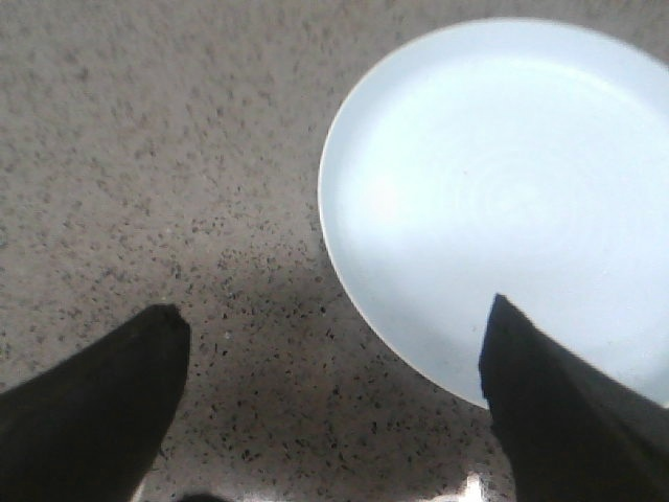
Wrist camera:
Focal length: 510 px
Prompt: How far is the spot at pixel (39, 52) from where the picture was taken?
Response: 263 millimetres

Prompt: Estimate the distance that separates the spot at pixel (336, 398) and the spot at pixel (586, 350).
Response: 102 millimetres

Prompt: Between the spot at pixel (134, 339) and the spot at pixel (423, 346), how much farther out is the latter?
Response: 110 millimetres

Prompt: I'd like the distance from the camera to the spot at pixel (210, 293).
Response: 217 millimetres

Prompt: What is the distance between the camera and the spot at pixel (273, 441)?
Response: 196 millimetres

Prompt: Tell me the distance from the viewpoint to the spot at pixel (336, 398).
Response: 202 millimetres

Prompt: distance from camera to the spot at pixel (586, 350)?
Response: 206 millimetres

